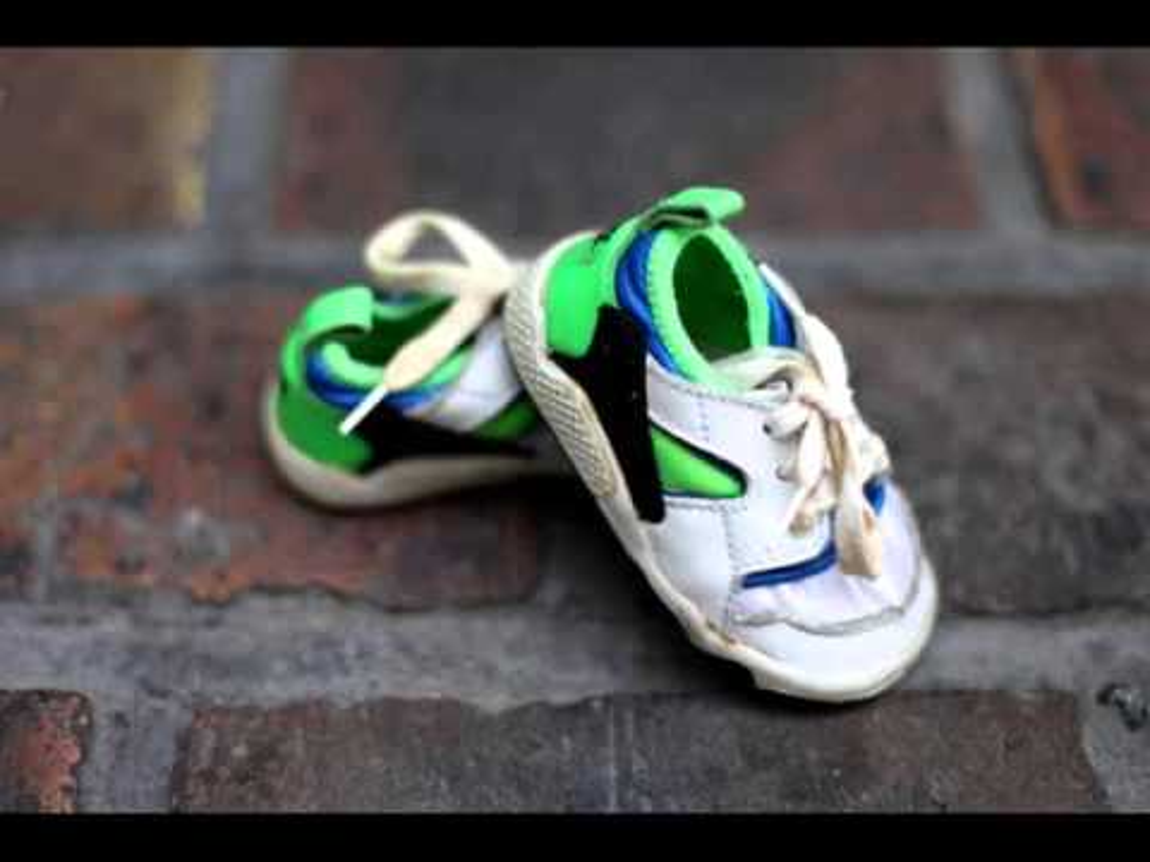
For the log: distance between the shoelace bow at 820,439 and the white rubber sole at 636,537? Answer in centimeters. 4.9 cm.
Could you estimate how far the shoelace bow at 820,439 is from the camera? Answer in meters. 0.505 m.
